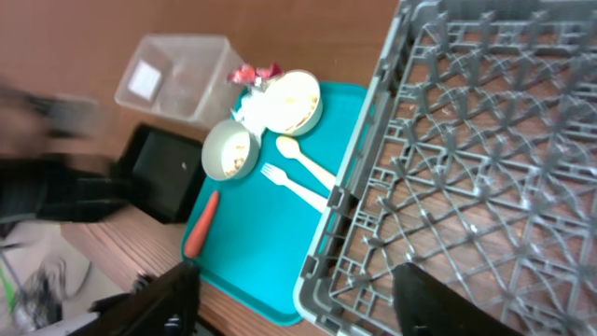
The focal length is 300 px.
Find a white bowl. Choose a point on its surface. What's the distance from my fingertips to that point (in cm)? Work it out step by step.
Where the fingertips would meet: pixel (295, 277), depth ≈ 9.5 cm
White bowl: pixel (293, 93), depth ≈ 57.5 cm
Forward = object depth − fingertip depth = 57.5 − 9.5 = 48.0 cm
Right of the fingertips ≈ -0.5 cm
Down from the fingertips ≈ -17.3 cm
Total distance = √(forward² + right² + down²) = √(48.0² + (-0.5)² + (-17.3)²) = 51.0 cm
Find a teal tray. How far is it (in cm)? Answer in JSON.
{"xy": [262, 231], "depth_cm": 53.7}
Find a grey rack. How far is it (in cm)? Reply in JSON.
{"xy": [463, 199], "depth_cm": 39.8}
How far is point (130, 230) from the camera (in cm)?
71.9
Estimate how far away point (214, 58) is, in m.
0.689
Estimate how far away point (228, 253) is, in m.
0.559
